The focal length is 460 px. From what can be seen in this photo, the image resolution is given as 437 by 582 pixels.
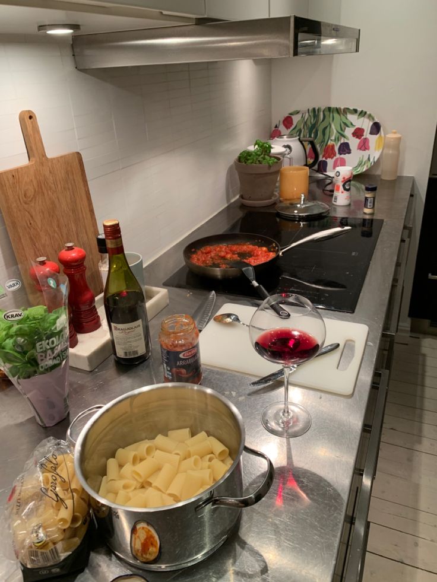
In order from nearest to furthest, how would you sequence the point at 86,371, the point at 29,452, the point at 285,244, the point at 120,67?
the point at 29,452, the point at 86,371, the point at 120,67, the point at 285,244

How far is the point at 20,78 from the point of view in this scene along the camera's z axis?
1.00 metres

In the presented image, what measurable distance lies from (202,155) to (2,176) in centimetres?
98

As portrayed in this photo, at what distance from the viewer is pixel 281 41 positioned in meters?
0.92

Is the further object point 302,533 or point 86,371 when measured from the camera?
point 86,371

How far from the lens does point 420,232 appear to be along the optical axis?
92.3 inches

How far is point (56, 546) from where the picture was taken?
1.90 feet

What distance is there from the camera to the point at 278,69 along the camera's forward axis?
7.82 ft

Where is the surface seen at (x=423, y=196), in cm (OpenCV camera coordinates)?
(102, -47, 228)

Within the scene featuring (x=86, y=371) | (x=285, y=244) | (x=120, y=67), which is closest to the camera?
(x=86, y=371)

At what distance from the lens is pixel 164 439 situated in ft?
2.41

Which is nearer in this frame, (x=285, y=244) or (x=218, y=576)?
(x=218, y=576)

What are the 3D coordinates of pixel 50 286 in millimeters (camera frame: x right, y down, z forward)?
(-333, -8, 908)

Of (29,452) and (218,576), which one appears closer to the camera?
(218,576)

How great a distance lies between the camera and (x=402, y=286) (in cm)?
227

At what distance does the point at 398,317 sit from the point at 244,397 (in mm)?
1729

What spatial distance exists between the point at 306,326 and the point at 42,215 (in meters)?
0.66

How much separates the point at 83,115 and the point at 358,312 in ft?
2.90

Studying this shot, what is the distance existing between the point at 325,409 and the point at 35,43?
1013 millimetres

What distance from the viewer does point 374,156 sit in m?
2.28

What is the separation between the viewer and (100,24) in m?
0.95

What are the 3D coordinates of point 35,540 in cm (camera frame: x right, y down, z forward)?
(-23, 31, 57)

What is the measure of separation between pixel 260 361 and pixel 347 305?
1.09 ft
